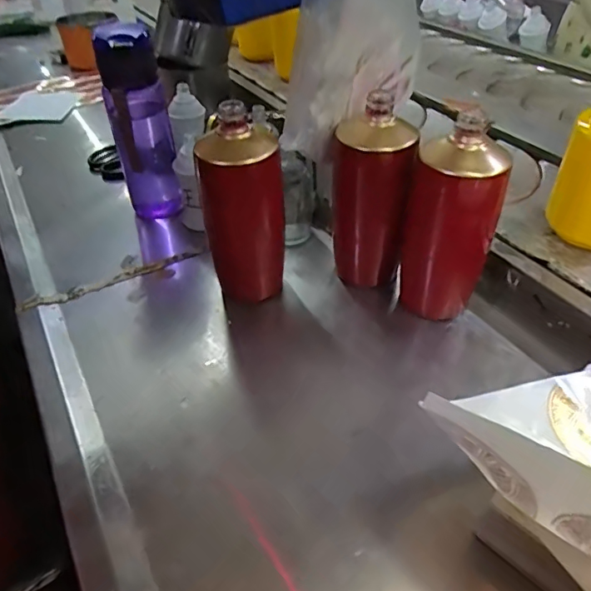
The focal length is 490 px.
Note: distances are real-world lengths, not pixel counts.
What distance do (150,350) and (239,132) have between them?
0.29 m

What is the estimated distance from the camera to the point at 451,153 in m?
0.42

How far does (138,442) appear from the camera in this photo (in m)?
0.44

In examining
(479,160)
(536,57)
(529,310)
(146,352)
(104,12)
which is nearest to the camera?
(479,160)

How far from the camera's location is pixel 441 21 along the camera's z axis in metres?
1.10

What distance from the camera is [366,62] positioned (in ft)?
1.51

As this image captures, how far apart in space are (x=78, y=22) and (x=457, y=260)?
900 mm

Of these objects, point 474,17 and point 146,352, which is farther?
point 474,17

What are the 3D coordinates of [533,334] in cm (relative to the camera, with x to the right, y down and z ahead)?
(24.4, 4.0, 50.5)

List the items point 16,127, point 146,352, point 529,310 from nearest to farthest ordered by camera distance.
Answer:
point 529,310 → point 146,352 → point 16,127

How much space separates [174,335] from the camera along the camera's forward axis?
1.975 ft

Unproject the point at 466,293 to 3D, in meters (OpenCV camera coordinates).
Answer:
(0.174, -0.002, 0.501)

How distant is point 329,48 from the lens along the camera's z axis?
436 mm

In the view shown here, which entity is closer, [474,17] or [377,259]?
[377,259]

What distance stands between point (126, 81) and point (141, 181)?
113mm

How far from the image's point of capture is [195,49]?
2.559 feet

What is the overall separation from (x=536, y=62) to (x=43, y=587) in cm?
108.4

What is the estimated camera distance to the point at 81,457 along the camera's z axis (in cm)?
39.3

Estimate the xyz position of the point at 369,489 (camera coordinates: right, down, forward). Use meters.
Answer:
(0.057, 0.149, 0.380)

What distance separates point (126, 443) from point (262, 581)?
0.18 m

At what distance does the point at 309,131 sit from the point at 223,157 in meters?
0.09

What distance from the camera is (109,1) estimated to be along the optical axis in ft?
3.41

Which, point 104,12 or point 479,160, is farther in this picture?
point 104,12
